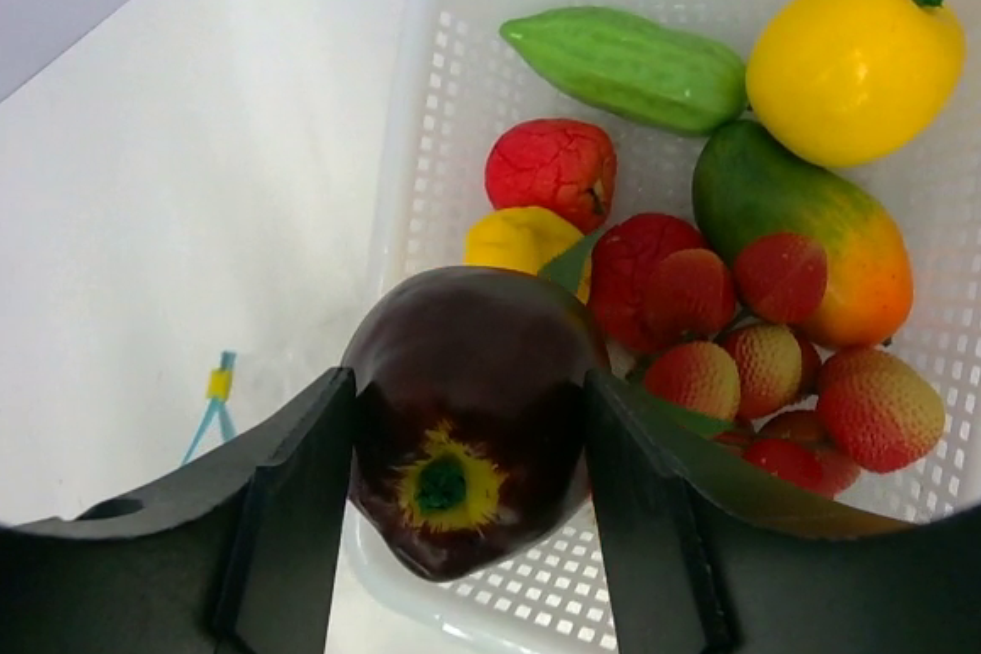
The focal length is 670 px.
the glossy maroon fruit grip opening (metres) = 0.045
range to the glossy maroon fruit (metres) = 0.132
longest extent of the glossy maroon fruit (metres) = 0.063
